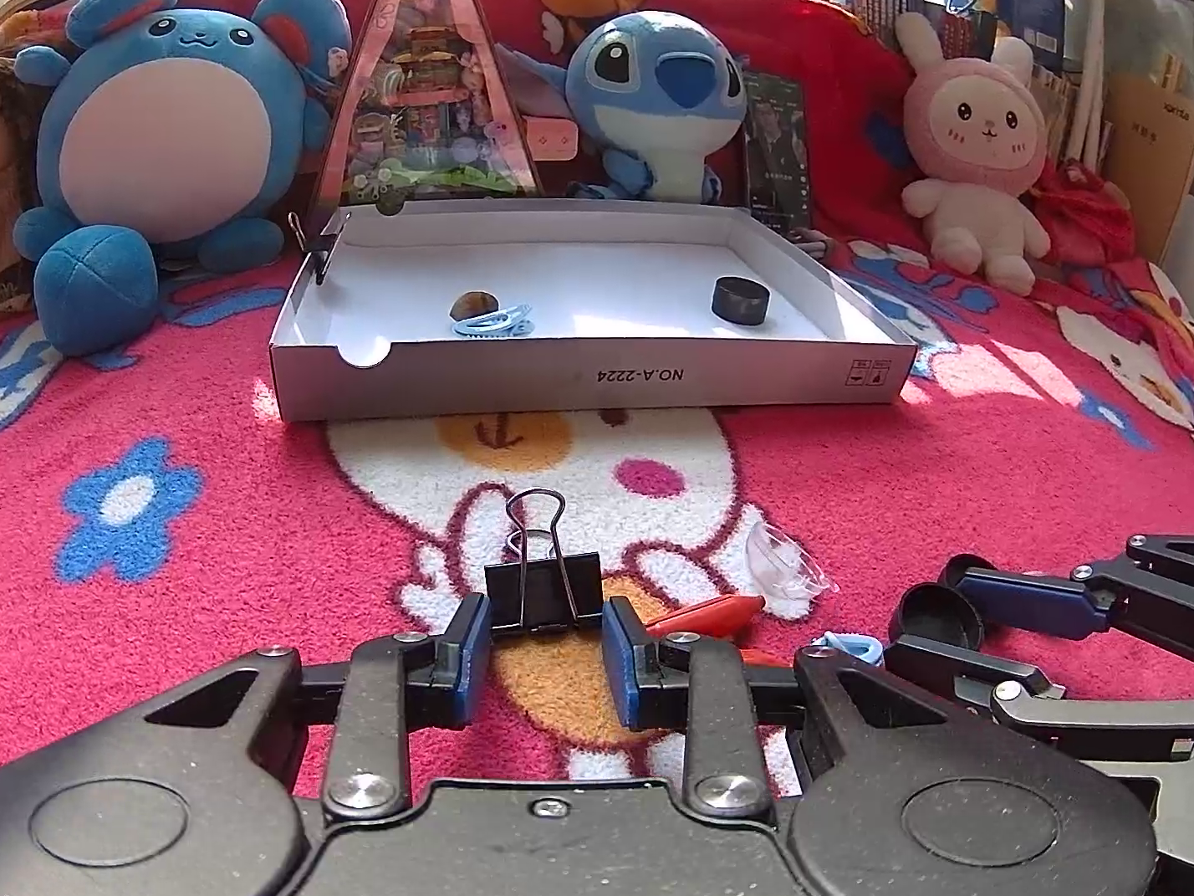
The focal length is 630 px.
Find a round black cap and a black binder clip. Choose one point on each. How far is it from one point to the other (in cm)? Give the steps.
Round black cap: at (737, 299), depth ≈ 33.6 cm
Black binder clip: at (551, 594), depth ≈ 16.9 cm
Difference in the image plane ≈ 16.5 cm
Depth difference = 33.6 - 16.9 = 16.7 cm
Straight-line distance = √(difference in the image plane² + depth difference²) = √(16.5² + 16.7²) = 23.5 cm
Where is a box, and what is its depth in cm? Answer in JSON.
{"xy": [616, 280], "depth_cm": 37.6}
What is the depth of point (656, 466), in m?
0.233
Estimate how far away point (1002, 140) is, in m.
0.432
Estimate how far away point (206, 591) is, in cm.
16.9
